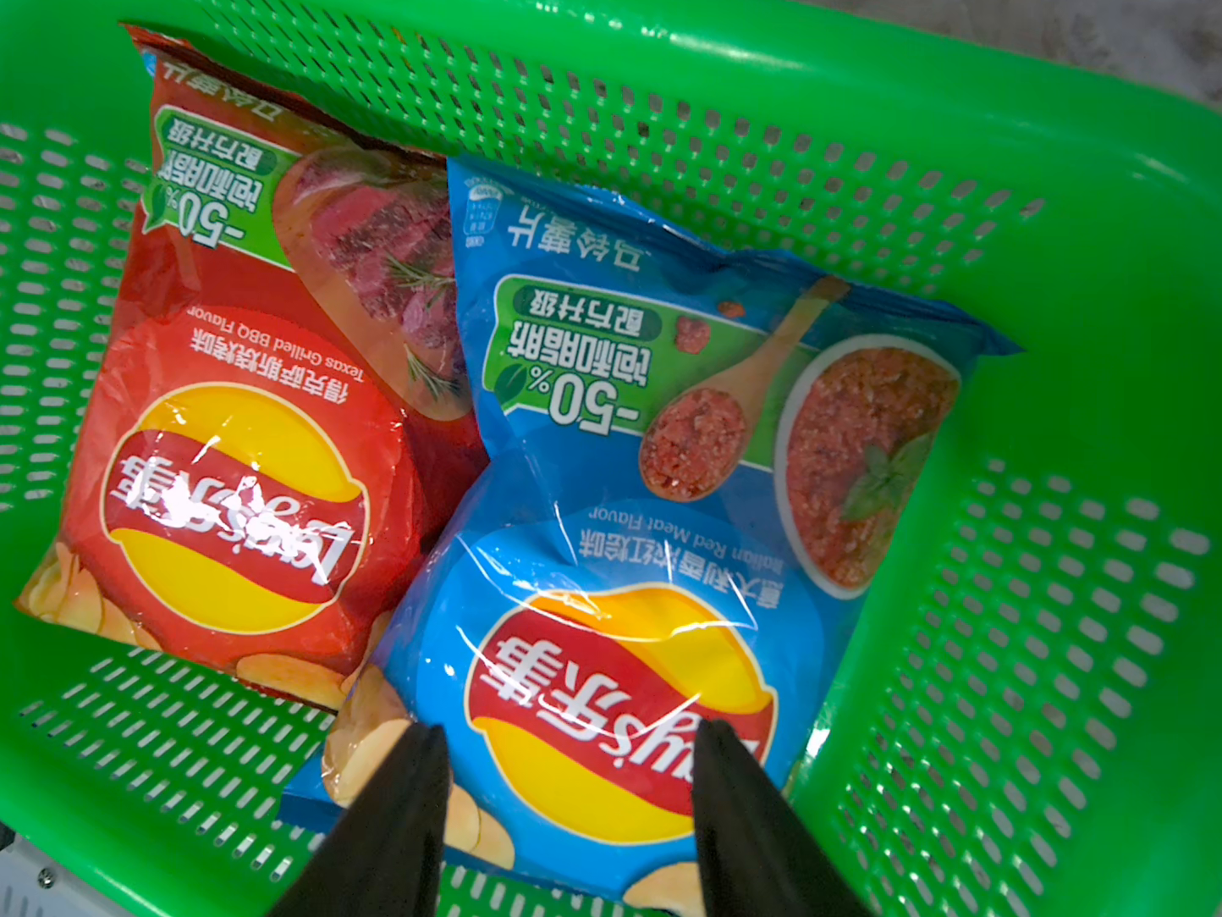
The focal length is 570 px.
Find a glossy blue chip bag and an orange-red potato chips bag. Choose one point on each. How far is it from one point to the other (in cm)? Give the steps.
Glossy blue chip bag: pixel (714, 401), depth ~ 14.5 cm
Orange-red potato chips bag: pixel (280, 458), depth ~ 17.4 cm
Gap in the image plane ~ 12.6 cm
Depth gap = 17.4 - 14.5 = 2.9 cm
Straight-line distance = sqrt(gap in the image plane**2 + depth gap**2) = sqrt(12.6**2 + 2.9**2) = 12.9 cm
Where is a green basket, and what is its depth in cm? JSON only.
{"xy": [1126, 588], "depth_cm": 13.2}
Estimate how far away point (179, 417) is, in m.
0.17
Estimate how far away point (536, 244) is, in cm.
15.3
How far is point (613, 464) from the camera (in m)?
0.14
